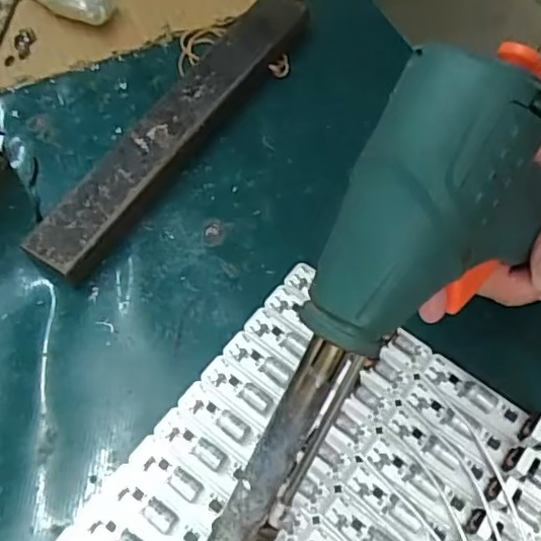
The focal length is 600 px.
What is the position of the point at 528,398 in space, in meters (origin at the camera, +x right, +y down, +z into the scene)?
(0.112, 0.056, 0.260)

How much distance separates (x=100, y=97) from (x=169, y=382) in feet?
0.57

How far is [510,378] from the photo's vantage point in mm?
263

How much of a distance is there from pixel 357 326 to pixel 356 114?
0.638ft

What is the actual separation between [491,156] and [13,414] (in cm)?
21.9

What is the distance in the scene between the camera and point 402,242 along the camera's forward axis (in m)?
0.16

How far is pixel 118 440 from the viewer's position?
0.832ft

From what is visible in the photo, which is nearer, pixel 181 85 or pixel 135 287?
pixel 135 287

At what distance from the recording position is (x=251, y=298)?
28.4cm

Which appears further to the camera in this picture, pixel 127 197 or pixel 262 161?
pixel 262 161

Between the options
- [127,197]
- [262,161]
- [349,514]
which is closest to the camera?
[349,514]

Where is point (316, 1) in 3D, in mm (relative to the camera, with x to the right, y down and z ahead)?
(28, -164, 368)

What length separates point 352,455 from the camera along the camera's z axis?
24.9 centimetres

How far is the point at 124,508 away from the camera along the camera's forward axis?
9.48 inches

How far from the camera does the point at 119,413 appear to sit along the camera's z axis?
0.852 feet

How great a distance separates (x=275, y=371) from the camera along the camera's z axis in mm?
261

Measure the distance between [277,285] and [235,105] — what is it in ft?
0.37

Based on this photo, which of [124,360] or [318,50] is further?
[318,50]

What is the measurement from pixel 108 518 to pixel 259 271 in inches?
4.96

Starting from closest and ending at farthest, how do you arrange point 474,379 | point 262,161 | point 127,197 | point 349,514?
point 349,514
point 474,379
point 127,197
point 262,161

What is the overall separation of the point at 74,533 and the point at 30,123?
215 millimetres

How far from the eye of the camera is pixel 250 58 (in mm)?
338

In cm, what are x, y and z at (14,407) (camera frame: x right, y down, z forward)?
(-11.1, 6.0, 26.2)
